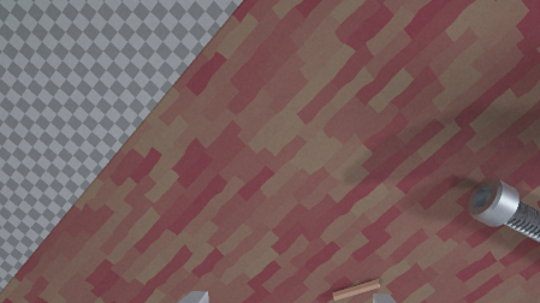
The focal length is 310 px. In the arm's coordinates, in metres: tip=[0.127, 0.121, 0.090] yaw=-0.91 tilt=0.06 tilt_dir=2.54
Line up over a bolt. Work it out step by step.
Bolt: at (538, 226)
Where the gripper would land: (310, 206)
Gap right in the picture: about 0.157 m
Gap up in the picture: about 0.000 m
Picture right, in the arm's axes = (cos(yaw), sin(yaw)) = (cos(-0.91), sin(-0.91)) = (0.614, -0.790)
Picture up, in the arm's axes = (-sin(yaw), cos(yaw)) = (0.790, 0.614)
Move = gap right * picture right + gap up * picture up = 0.157 * (0.614, -0.790) + 0.000 * (0.790, 0.614) = (0.096, -0.124) m
Goal = tip + move = (0.127, 0.121) + (0.096, -0.124) = (0.223, -0.003) m
Distance to move = sqrt(0.096^2 + (-0.124)^2) = 0.157 m
Already lined up (within 0.02 m)? 0.157 >= 0.02, so no
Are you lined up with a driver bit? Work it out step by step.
Driver bit: at (356, 290)
Where the gripper would land: (310, 206)
Gap right in the picture: about 0.039 m
Gap up in the picture: about -0.069 m
Picture right, in the arm's axes = (cos(yaw), sin(yaw)) = (cos(-0.91), sin(-0.91)) = (0.614, -0.790)
Picture up, in the arm's axes = (-sin(yaw), cos(yaw)) = (0.790, 0.614)
Move = gap right * picture right + gap up * picture up = 0.039 * (0.614, -0.790) + (-0.069) * (0.790, 0.614) = (-0.031, -0.073) m
Goal = tip + move = (0.127, 0.121) + (-0.031, -0.073) = (0.096, 0.048) m
Distance to move = sqrt((-0.031)^2 + (-0.073)^2) = 0.079 m
Lined up (within 0.02 m)? 0.079 >= 0.02, so no
